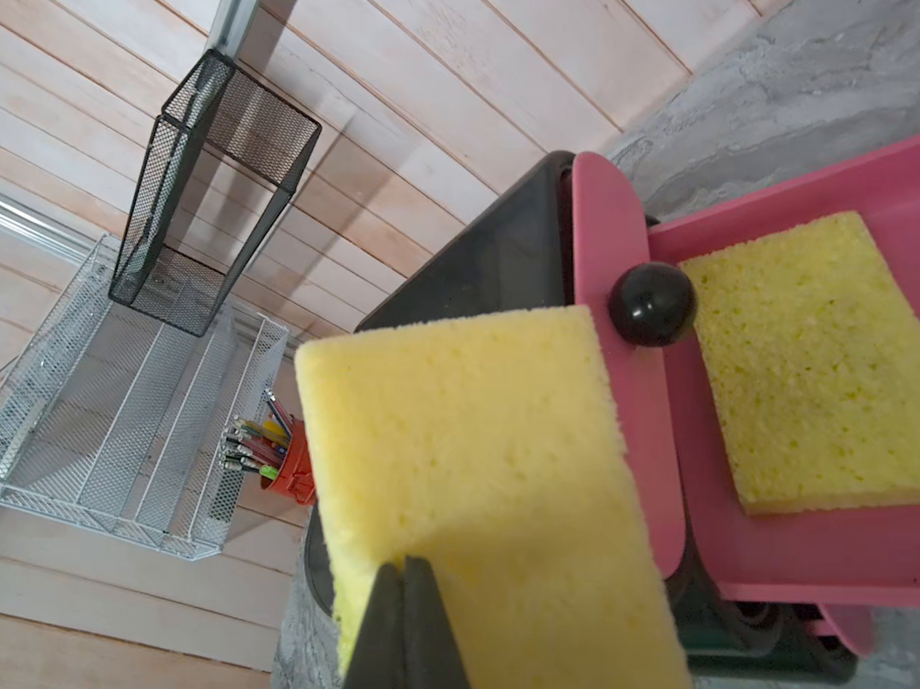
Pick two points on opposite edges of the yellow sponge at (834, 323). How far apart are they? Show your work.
Real span ≈ 11.9 cm
Endpoints: (808, 223), (882, 504)
Span in the image = sqrt((882 - 808)^2 + (504 - 223)^2) = 291 px
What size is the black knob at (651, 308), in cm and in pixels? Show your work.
Real span ≈ 3.0 cm
Endpoints: (651, 262), (651, 345)
Span in the image = 345 - 262 = 83 px
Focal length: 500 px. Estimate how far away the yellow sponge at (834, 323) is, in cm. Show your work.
Depth = focal length * real span / span in the image = 500 * 11.9 / 291 = 20.4 cm
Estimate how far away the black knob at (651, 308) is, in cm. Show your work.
Depth = focal length * real span / span in the image = 500 * 3.0 / 83 = 18.1 cm
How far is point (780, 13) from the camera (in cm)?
40.6
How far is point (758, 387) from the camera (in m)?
0.221
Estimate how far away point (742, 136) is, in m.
0.387
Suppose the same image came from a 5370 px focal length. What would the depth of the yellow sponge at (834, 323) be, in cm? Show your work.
Depth = focal length * real span / span in the image = 5370 * 11.9 / 291 = 219.6 cm
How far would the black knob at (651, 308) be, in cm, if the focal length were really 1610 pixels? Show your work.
Depth = focal length * real span / span in the image = 1610 * 3.0 / 83 = 58.2 cm
